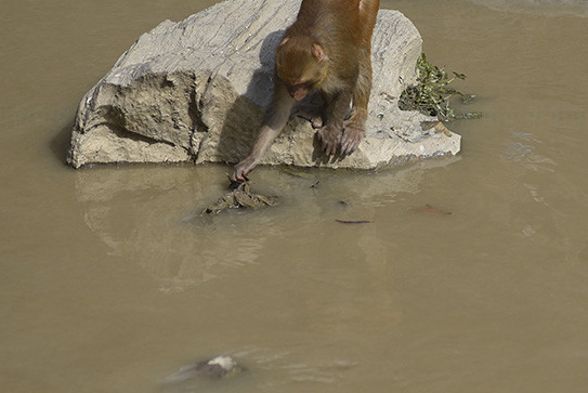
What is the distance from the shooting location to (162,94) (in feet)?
31.3

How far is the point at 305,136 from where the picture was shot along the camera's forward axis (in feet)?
31.3

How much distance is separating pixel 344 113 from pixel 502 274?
157 centimetres

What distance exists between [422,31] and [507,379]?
5219 mm

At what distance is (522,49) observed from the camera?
37.9 ft

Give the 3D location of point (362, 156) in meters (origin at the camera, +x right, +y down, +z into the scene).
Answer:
(0.28, -0.17, 9.49)

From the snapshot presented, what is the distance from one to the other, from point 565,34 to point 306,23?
2958mm

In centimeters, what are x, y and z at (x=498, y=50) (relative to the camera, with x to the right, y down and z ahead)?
(104, -74, 1155)

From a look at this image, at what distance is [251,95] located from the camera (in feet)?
30.7

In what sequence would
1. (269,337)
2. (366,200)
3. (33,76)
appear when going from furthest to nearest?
(33,76), (366,200), (269,337)

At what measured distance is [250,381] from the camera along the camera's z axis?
711cm

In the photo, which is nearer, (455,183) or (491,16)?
(455,183)

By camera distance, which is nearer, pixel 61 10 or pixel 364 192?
pixel 364 192

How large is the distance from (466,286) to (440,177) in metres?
1.45

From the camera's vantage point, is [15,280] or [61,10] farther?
[61,10]

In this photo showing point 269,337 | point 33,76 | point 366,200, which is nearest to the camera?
point 269,337

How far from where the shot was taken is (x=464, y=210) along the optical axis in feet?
29.1

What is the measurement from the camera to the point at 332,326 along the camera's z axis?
767 cm

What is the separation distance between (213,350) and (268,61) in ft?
8.38

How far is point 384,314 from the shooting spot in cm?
776

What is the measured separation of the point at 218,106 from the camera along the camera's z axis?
9.50 meters

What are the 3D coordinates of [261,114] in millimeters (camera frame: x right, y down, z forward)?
(-134, -339, 9374)

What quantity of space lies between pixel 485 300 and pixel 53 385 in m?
1.57
